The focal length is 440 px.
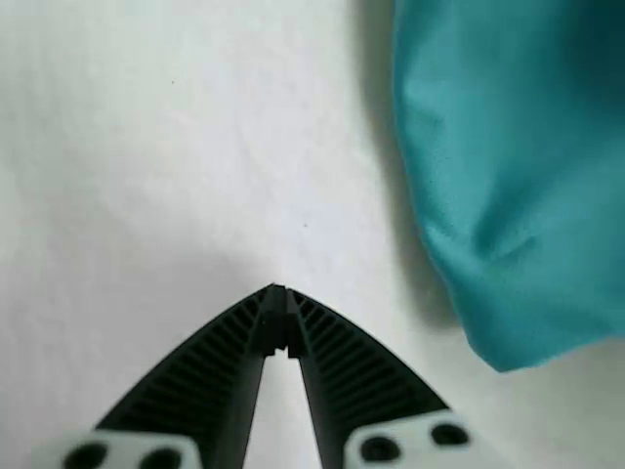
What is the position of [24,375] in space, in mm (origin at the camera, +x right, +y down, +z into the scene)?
(-101, 50, 156)

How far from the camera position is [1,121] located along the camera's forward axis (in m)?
0.15

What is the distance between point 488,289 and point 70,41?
0.16m

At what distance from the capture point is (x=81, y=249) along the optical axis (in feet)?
0.50

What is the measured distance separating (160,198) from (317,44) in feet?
0.24

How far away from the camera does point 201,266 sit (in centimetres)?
14.9

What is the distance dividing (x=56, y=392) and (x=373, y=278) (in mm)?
118

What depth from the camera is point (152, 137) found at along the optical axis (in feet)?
0.49

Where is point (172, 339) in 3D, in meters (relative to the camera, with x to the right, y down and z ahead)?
(-0.048, 0.036, 0.151)

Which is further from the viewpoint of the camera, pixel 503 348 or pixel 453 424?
pixel 503 348

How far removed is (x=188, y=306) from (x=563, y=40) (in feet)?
0.49

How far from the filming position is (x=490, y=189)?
0.14 meters

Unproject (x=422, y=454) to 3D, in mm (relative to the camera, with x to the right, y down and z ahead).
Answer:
(18, 36, 72)

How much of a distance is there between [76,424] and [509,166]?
17.1 centimetres

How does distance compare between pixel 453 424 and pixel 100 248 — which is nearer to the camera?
pixel 453 424

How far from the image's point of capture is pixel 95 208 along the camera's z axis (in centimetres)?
15.3

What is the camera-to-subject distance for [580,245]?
5.56 inches

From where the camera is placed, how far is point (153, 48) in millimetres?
150

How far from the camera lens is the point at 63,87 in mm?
153

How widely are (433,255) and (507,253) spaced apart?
0.078ft
